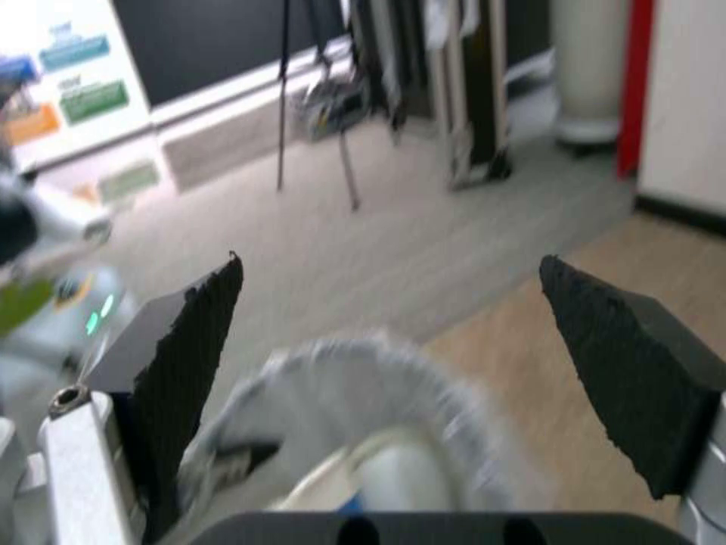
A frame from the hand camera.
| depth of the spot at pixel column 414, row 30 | 172.4 centimeters |
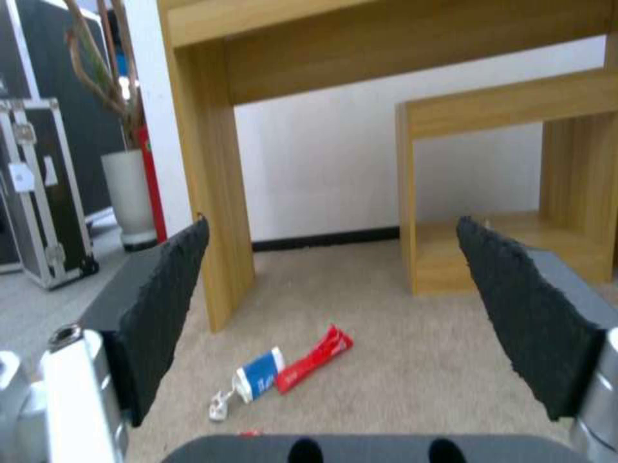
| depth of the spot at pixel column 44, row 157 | 149.9 centimeters |
